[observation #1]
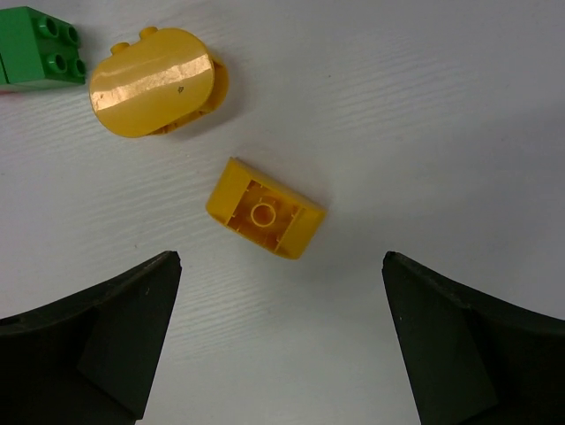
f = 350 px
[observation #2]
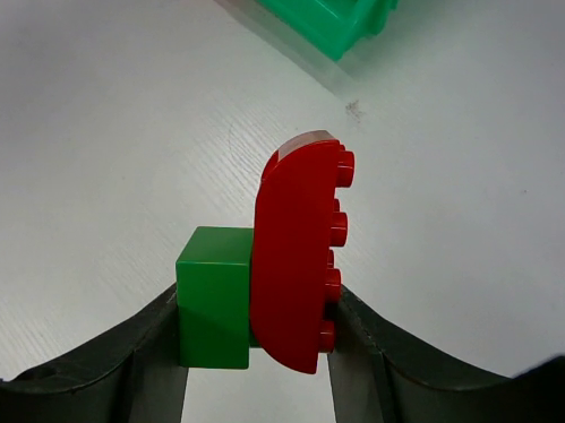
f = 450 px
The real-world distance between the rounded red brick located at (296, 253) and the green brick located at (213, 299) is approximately 2.6cm.
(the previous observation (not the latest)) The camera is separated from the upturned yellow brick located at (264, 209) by 18.8cm.
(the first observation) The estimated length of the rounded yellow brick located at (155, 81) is 6.2cm.
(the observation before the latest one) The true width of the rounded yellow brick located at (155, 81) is 3.8cm.
